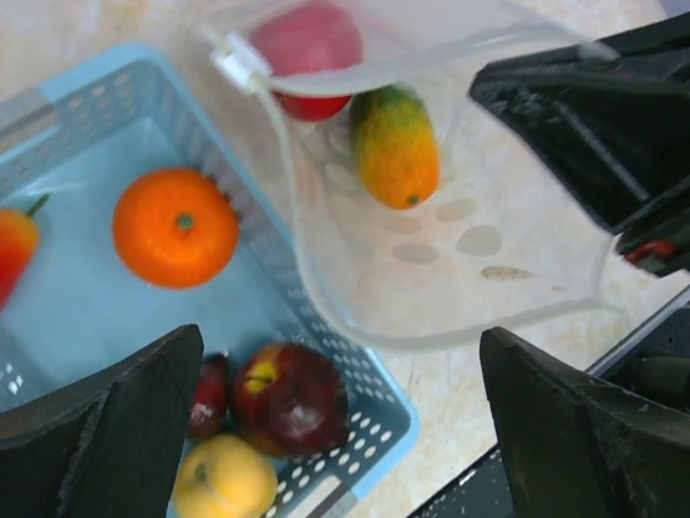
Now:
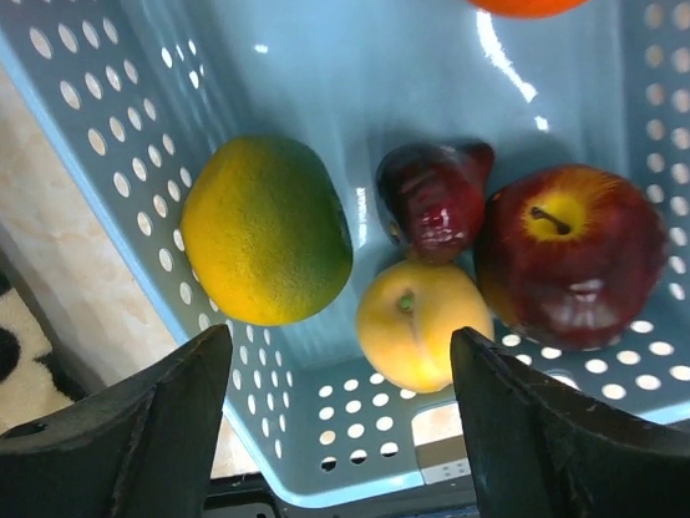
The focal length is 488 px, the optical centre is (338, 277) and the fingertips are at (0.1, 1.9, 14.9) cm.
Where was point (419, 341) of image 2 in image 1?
[213, 492]
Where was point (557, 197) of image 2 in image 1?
[260, 365]
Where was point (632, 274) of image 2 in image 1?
[314, 388]
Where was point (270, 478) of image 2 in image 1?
out of view
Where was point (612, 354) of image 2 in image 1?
[351, 446]
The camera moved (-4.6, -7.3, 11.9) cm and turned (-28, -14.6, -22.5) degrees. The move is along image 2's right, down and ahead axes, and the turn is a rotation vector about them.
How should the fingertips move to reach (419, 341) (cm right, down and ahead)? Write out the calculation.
Same point in image 1: (213, 492)
Lens distortion: small
Corrected for the turn = (213, 492) rotated by (28, 14.6, 22.5) degrees = (323, 209)
Disparity in y = 209 − 341 = -132 px
Pixels from centre = 209 − 277 = -68 px
Depth = (focal length × move down − pixels from centre × move ahead) / disparity = (488 × (-7.3) − (-68) × 11.9) / (-132) = (-3562.4 − (-809.2)) / (-132) = -2753.2 / (-132) = 20.9 cm
Right of the camera = (x − centre x) × depth / focal length = (419 − 338) × 20.9 / 488 = 3.5 cm
Down from the camera = (y − centre y) × depth / focal length = (341 − 277) × 20.9 / 488 = 2.7 cm
Offset = (right, down, depth) − fingertips = (3.5, 2.7, 20.9) − (0.1, 1.9, 14.9) = (3.4, 0.8, 6.0) cm
Between the fingers? no
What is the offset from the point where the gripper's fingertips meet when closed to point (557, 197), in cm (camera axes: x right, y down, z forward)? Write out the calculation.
Same point in image 1: (260, 365)
Lens distortion: small
Corrected for the turn = (260, 365) rotated by (28, 14.6, 22.5) degrees = (404, 113)
Disparity in x = 404 − 557 = -153 px
Pixels from centre = 404 − 338 = 66 px
Depth = (focal length × move right − pixels from centre × move ahead) / disparity = (488 × (-4.6) − 66 × 11.9) / (-153) = (-2244.8 − 785.4) / (-153) = -3030.2 / (-153) = 19.8 cm
Right of the camera = (x − centre x) × depth / focal length = (557 − 338) × 19.8 / 488 = 8.9 cm
Down from the camera = (y − centre y) × depth / focal length = (197 − 277) × 19.8 / 488 = -3.2 cm
Offset = (right, down, depth) − fingertips = (8.9, -3.2, 19.8) − (0.1, 1.9, 14.9) = (8.8, -5.1, 4.9) cm
Between the fingers? no
